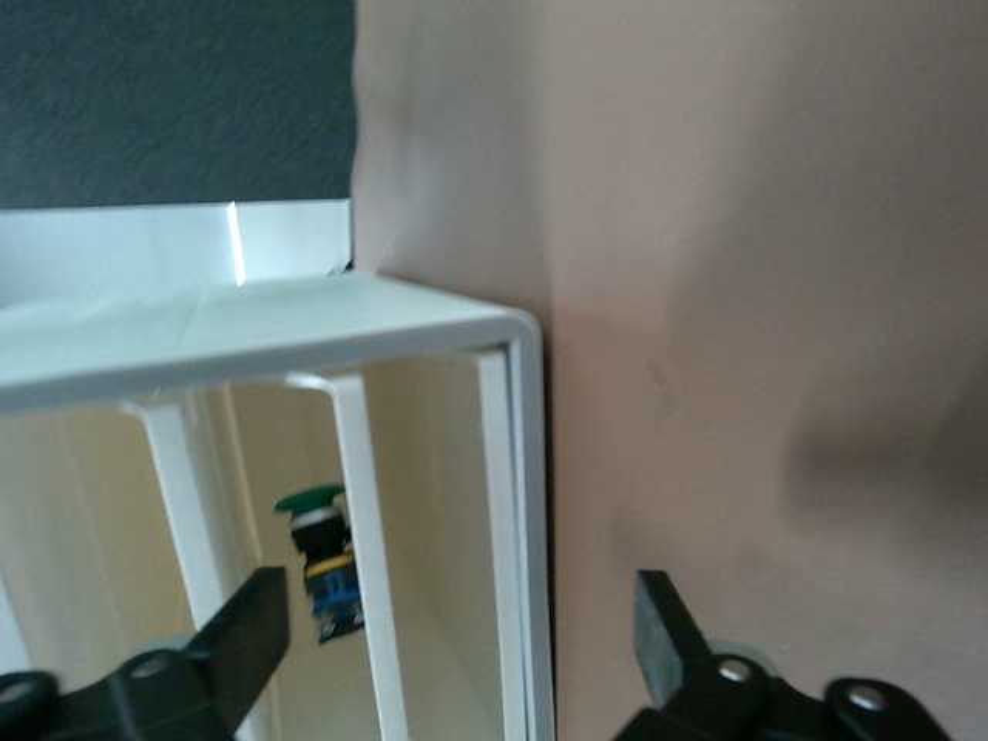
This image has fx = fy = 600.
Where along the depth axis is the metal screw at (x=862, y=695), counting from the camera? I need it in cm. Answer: 9.6 cm
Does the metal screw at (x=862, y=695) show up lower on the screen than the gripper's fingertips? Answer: Yes
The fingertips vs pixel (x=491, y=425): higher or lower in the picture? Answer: Lower
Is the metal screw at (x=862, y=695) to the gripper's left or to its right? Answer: Right
